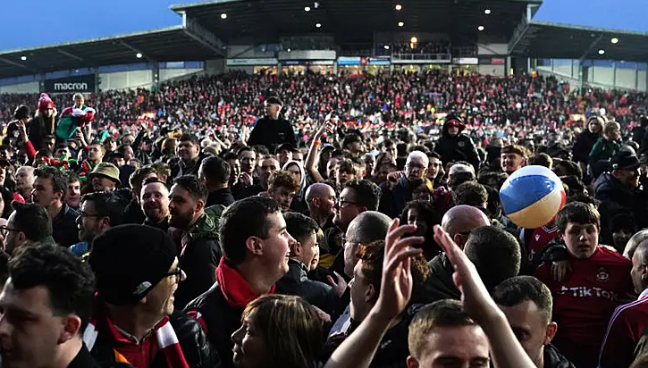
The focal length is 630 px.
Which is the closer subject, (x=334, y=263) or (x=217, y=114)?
(x=334, y=263)

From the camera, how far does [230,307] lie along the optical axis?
125 inches

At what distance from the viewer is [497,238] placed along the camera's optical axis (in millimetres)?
3315

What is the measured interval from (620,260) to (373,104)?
1382 inches

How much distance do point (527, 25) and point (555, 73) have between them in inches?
381

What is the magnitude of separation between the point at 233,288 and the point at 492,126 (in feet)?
108

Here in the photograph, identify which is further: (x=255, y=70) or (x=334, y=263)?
(x=255, y=70)

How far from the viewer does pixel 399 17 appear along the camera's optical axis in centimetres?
3889

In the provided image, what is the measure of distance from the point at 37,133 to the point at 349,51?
33.8 m

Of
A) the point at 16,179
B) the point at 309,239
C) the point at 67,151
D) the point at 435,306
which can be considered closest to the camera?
the point at 435,306

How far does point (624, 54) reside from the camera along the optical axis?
135 feet

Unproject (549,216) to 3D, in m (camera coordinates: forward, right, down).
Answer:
(4.54, 1.65, 0.24)

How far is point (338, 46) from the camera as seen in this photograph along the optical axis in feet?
143

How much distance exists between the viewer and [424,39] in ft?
140

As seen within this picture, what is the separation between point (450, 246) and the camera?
6.52 feet

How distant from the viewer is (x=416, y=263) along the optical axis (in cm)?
283

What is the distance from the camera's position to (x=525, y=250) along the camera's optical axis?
195 inches

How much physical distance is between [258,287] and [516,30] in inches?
1522

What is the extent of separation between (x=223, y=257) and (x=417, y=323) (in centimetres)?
138

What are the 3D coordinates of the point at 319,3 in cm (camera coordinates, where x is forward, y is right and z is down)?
(3604, -25, -1039)

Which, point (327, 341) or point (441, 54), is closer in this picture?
point (327, 341)

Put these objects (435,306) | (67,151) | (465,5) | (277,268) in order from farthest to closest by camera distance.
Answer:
1. (465,5)
2. (67,151)
3. (277,268)
4. (435,306)

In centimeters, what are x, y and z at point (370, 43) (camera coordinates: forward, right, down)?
(4354, 323, -979)
